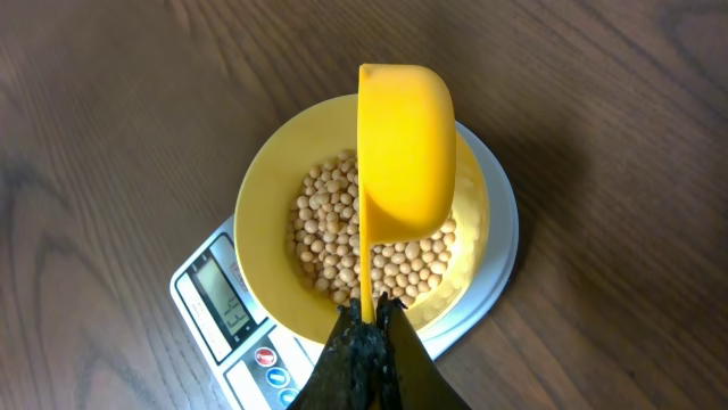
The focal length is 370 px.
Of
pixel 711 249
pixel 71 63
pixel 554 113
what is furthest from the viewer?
pixel 71 63

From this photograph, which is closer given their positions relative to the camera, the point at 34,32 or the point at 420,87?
the point at 420,87

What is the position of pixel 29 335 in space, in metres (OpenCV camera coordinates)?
(-0.267, 0.107, 0.295)

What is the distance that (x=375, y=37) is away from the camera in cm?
29.2

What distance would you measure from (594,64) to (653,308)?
0.512 feet

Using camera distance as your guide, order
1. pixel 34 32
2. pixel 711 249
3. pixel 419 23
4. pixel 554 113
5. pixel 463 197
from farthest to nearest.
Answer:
pixel 34 32, pixel 419 23, pixel 554 113, pixel 711 249, pixel 463 197

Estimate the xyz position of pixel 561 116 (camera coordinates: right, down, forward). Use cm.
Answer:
(13.1, -5.6, 23.9)

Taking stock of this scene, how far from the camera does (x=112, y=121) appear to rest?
33.8cm

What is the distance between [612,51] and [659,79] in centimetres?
3.3

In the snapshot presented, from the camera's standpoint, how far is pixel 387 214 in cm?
10.2

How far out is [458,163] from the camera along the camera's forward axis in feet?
0.54

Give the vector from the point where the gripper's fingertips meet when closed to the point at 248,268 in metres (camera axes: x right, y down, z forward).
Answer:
(-0.053, -0.004, 0.080)

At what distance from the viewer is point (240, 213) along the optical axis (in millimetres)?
182

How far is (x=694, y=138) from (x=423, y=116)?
0.21 m

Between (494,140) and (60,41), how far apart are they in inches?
17.82

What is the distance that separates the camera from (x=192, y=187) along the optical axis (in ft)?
0.97

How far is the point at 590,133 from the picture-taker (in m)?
0.23

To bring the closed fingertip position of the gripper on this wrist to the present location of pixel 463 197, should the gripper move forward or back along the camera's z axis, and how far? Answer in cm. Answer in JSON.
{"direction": "forward", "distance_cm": 7.9}

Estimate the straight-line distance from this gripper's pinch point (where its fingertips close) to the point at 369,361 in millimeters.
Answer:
23

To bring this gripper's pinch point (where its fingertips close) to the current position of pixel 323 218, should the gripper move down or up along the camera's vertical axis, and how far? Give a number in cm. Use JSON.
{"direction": "up", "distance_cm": 2.7}

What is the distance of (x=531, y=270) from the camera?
0.22 meters

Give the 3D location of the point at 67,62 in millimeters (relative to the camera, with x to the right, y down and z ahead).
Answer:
(-303, -145, 378)

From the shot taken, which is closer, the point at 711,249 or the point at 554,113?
the point at 711,249

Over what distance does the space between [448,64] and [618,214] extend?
0.489 ft

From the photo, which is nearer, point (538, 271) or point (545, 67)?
point (538, 271)

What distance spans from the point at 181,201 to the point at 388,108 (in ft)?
0.81

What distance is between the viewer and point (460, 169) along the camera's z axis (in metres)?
0.17
